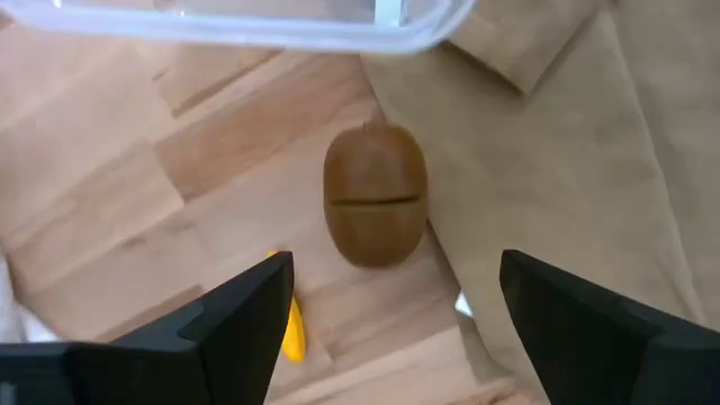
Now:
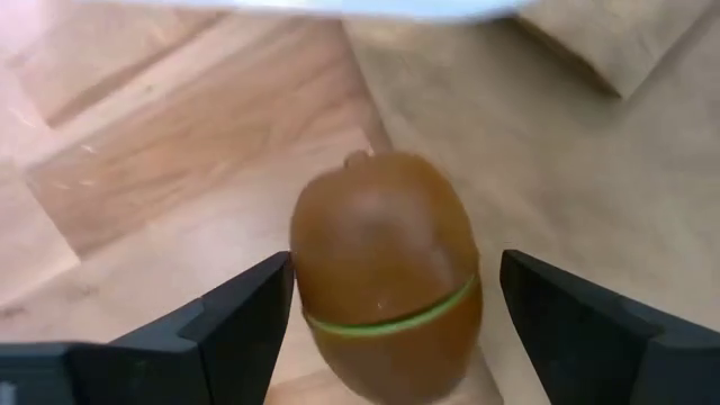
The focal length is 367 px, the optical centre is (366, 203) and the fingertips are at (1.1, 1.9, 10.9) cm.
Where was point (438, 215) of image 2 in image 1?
[405, 156]
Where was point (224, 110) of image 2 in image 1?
[283, 104]
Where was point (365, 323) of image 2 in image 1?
[360, 201]
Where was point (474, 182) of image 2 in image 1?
[437, 145]
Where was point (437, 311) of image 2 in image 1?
[400, 203]
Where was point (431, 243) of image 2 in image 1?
[400, 170]
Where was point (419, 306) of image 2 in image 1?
[391, 196]
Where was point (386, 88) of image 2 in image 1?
[384, 90]
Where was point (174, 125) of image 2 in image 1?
[252, 113]
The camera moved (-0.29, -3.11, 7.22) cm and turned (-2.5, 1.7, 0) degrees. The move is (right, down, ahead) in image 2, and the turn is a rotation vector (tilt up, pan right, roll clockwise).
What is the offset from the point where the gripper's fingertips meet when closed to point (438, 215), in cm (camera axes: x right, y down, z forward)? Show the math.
In image 1: (405, 156)
Lens distortion: small
Without the rotation = (405, 156) rotated by (2.5, -1.7, 0) degrees = (394, 140)
Parallax in y = 140 - 215 = -75 px
Pixels from centre = 140 - 203 = -63 px
Depth = (focal length * move down - pixels from centre * move ahead) / parallax = (367 * (-3.11) - (-63) * 7.22) / (-75) = (-1141.37 - (-454.86)) / (-75) = -686.51 / (-75) = 9.2 cm
Right of the camera = (x - centre x) * depth / focal length = (438 - 366) * 9.2 / 367 = 1.8 cm
Down from the camera = (y - centre y) * depth / focal length = (215 - 203) * 9.2 / 367 = 0.3 cm
From the fingertips = (right, down, depth) - fingertips = (1.8, 0.3, 9.2) - (1.1, 1.9, 10.9) = (0.7, -1.6, -1.7) cm
If I closed now, would that point be between the fingertips? no
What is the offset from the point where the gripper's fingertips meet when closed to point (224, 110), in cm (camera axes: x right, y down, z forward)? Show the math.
In image 1: (283, 104)
Lens distortion: small
Without the rotation = (283, 104) rotated by (2.5, -1.7, 0) degrees = (270, 86)
Parallax in x = 270 - 224 = 46 px
Pixels from centre = 270 - 366 = -96 px
Depth = (focal length * move right - pixels from centre * move ahead) / parallax = (367 * (-0.29) - (-96) * 7.22) / 46 = (-106.43 - (-693.12)) / 46 = 586.69 / 46 = 12.8 cm
Right of the camera = (x - centre x) * depth / focal length = (224 - 366) * 12.8 / 367 = -5.0 cm
Down from the camera = (y - centre y) * depth / focal length = (110 - 203) * 12.8 / 367 = -3.2 cm
From the fingertips = (right, down, depth) - fingertips = (-5.0, -3.2, 12.8) - (1.1, 1.9, 10.9) = (-6.1, -5.1, 1.9) cm
If I closed now, would that point be between the fingertips? no
